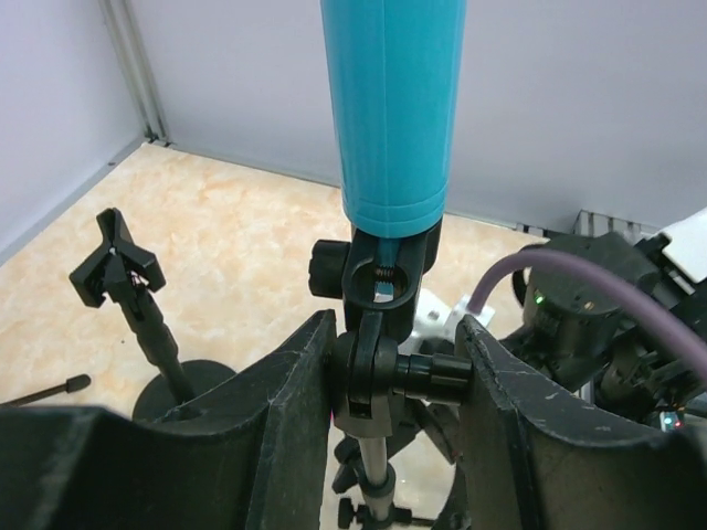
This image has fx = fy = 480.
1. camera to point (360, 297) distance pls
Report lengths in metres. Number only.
0.137
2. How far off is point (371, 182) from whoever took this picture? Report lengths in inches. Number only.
5.0
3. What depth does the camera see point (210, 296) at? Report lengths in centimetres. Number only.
59.3
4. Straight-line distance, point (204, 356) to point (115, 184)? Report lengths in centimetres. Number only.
35.0
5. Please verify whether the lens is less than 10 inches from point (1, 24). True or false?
False.
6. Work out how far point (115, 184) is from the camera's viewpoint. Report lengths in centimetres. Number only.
73.4
